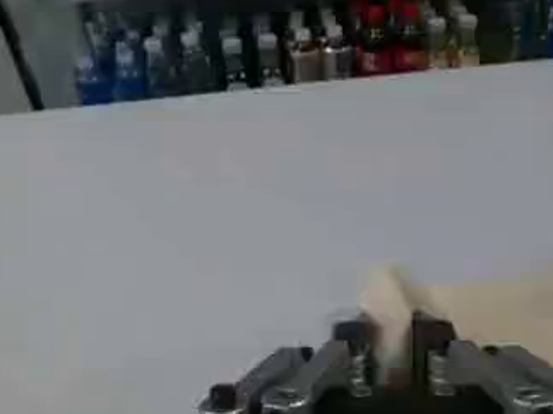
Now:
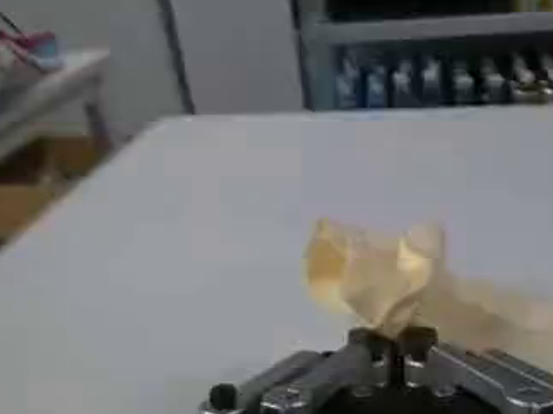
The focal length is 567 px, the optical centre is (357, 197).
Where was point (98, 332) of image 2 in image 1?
out of view
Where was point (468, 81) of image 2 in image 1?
[237, 43]
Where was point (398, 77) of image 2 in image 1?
[149, 44]
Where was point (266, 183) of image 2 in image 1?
out of view
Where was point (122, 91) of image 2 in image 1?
out of view
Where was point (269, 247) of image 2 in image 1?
out of view
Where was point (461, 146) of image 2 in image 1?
[121, 170]
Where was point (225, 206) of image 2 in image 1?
out of view
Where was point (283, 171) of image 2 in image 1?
out of view
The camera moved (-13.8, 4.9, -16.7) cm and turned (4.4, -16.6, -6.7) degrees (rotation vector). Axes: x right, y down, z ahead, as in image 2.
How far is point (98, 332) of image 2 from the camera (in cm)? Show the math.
Same point in image 1: out of view, so can't triangulate
Depth: about 35.5 cm
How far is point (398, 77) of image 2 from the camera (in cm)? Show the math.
Same point in image 1: (149, 44)
Lens distortion: small
Corrected for the turn = (149, 44) rotated by (-4.4, 16.6, 6.7) degrees = (339, 85)
Parallax in x = 339 - 398 = -59 px
Pixels from centre = 339 - 357 = -18 px
Depth = (focal length * move right - pixels from centre * move ahead) / parallax = (567 * (-13.8) - (-18) * (-16.7)) / (-59) = (-7824.6 - 300.6) / (-59) = -8125.2 / (-59) = 137.7 cm
